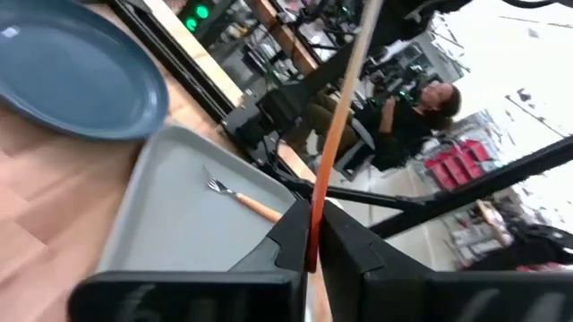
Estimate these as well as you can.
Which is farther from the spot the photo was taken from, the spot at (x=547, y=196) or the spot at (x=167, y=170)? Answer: The spot at (x=547, y=196), by depth.
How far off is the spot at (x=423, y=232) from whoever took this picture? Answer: Somewhere near 4.30 m.
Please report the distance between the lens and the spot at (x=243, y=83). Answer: I'd say 2.51 m.
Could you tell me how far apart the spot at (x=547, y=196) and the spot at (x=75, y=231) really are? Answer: About 5.03 m.
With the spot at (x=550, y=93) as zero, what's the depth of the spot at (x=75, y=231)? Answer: Close to -3.75 m.
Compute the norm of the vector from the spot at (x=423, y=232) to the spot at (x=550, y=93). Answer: 2.65 m
